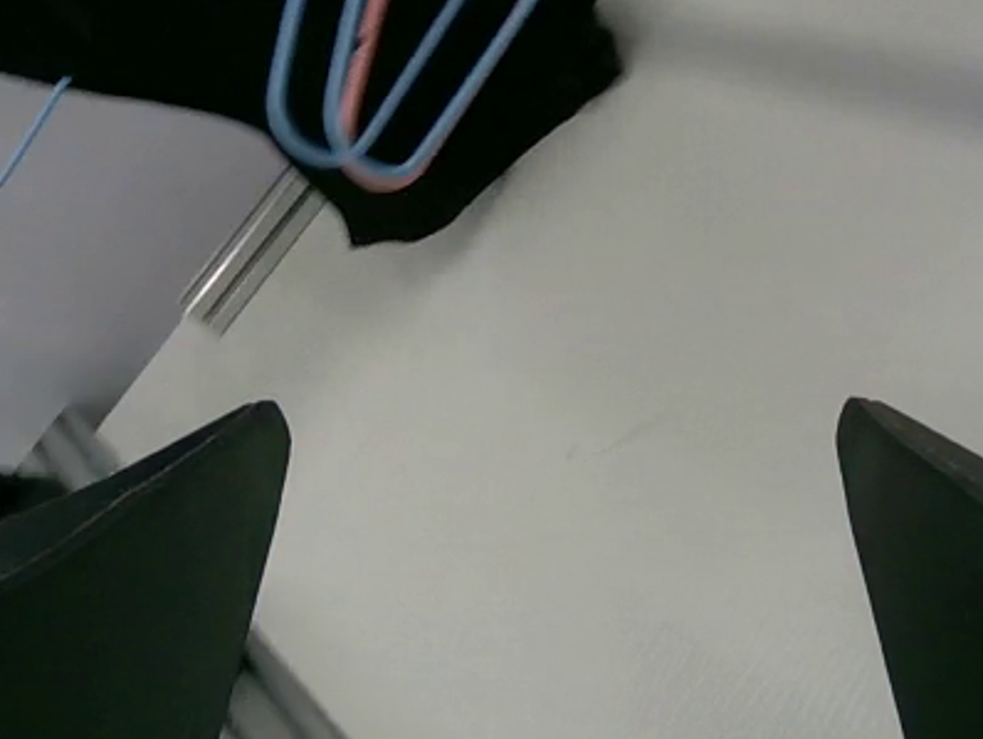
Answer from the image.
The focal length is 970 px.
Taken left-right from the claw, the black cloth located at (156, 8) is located 21cm to the left.
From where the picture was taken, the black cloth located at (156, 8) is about 49cm away.
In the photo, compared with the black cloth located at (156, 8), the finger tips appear lower.
